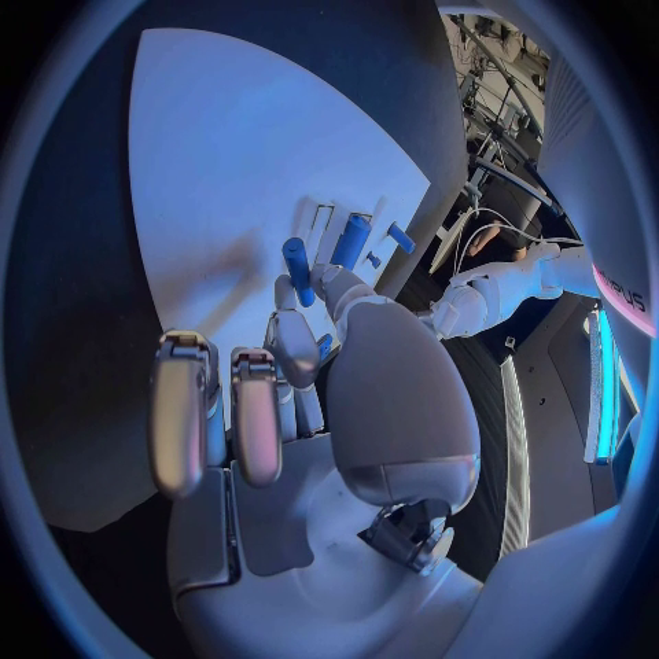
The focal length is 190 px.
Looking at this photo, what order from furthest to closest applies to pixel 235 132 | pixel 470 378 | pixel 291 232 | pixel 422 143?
pixel 470 378
pixel 422 143
pixel 291 232
pixel 235 132

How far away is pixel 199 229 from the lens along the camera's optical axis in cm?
8.6

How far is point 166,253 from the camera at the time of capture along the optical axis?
7.8 centimetres

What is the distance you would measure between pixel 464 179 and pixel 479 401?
5.627ft

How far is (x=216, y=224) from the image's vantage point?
9.2 centimetres

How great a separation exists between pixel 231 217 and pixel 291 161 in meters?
0.048

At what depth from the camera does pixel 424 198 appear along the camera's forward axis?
0.299m

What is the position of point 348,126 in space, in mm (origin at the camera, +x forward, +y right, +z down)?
(108, 17, -121)

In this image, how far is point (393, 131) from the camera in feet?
0.452

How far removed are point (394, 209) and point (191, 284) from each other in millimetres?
255

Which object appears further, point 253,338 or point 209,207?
point 253,338

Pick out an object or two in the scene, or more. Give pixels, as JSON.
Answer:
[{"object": "blue peg", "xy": [297, 262]}]

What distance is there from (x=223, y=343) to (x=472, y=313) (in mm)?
425

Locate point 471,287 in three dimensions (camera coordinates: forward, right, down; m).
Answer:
(0.317, 0.308, -0.069)

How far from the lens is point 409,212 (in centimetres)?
27.8

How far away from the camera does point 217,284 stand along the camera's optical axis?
0.389 feet

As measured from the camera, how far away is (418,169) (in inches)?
8.36

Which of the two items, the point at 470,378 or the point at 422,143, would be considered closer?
the point at 422,143
